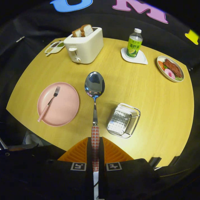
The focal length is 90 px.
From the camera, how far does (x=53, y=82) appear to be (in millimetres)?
412

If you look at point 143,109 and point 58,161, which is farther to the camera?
point 143,109

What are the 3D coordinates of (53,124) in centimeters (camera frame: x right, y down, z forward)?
(-19.7, 11.5, 33.5)

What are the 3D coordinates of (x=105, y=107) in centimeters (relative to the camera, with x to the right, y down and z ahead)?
(2.1, 3.3, 35.5)

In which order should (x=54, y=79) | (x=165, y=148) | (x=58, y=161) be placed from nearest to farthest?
(x=58, y=161) < (x=165, y=148) < (x=54, y=79)

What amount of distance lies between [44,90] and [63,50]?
366mm

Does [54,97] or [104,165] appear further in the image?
[54,97]

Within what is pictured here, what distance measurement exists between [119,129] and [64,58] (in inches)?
20.78

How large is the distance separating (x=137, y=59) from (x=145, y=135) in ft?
1.390

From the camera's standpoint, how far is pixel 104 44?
0.494 m

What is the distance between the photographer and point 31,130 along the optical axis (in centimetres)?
33.3

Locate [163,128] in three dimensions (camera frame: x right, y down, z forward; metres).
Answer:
(0.275, 0.134, 0.304)

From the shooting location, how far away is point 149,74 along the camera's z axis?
39.2 centimetres

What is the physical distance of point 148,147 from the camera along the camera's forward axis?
28.2 centimetres

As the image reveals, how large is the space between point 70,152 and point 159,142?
0.372m

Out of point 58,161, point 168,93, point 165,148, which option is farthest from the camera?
point 168,93

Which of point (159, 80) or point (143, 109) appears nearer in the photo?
point (143, 109)

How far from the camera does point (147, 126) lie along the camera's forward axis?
1.031ft

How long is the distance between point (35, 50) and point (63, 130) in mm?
1035

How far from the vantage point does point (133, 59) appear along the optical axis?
0.420 meters

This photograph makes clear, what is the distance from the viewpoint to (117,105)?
0.354 metres

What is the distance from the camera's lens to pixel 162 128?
0.304m
